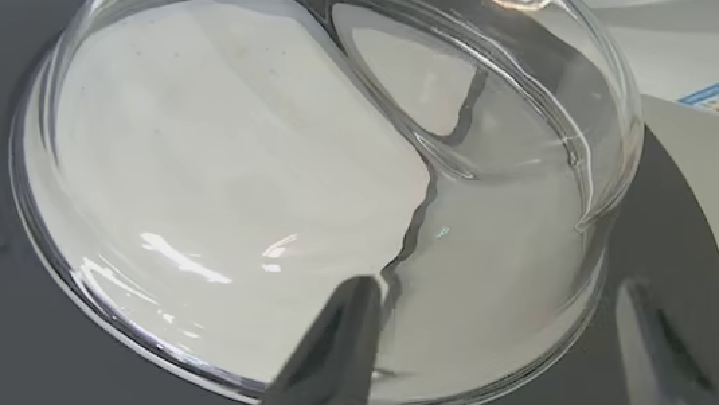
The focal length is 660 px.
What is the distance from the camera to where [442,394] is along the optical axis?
25.7 centimetres

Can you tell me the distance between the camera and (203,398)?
243mm

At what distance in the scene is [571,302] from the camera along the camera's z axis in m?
0.277

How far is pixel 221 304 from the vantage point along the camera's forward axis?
243 millimetres

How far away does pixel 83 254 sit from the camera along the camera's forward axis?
0.838 feet

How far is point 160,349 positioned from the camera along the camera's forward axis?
0.818 feet

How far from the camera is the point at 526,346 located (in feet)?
0.879

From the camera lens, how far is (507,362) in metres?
0.265

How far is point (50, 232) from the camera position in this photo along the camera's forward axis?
261mm
